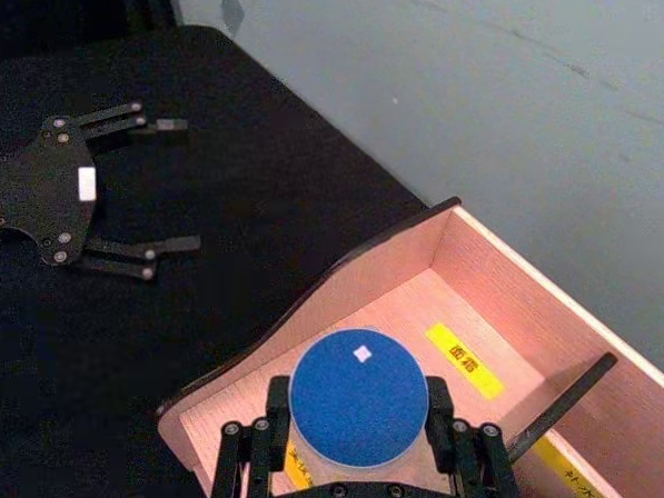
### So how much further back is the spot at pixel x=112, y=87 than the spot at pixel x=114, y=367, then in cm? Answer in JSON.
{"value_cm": 24.1}

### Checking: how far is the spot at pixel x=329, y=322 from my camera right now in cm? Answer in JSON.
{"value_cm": 24.7}

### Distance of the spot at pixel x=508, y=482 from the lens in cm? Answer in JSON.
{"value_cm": 11.5}

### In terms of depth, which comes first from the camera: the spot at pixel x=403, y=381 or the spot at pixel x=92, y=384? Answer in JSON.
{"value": "spot at pixel x=403, y=381"}

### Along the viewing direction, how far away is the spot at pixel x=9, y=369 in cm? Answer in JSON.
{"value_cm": 30.5}

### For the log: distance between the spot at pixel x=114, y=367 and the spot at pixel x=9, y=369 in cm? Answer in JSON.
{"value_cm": 7.0}

